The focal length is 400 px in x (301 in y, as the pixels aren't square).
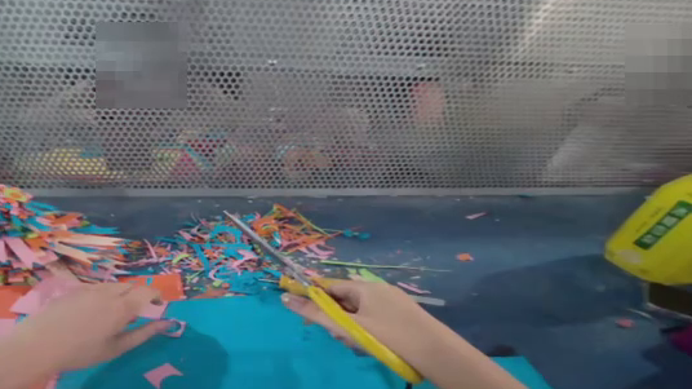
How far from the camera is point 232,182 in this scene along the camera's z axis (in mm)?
717

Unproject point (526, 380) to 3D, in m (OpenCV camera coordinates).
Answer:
(0.149, 0.206, 0.363)

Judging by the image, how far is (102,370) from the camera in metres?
0.254

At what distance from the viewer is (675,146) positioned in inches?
50.99

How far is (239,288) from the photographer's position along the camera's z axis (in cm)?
40.7

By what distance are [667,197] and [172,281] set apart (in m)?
0.584

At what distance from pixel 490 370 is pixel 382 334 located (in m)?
0.061

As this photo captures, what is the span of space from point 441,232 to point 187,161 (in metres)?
0.472

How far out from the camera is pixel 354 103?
1.238 meters

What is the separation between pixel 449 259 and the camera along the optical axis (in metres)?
0.567

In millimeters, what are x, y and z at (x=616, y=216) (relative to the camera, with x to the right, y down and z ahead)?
(412, 61, 817)

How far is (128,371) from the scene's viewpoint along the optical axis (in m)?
0.259

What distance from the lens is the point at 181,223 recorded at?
21.01 inches

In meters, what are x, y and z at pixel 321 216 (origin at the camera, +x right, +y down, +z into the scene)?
(-0.038, 0.043, 0.640)

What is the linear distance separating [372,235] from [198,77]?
81.8 centimetres

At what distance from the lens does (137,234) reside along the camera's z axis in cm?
48.4
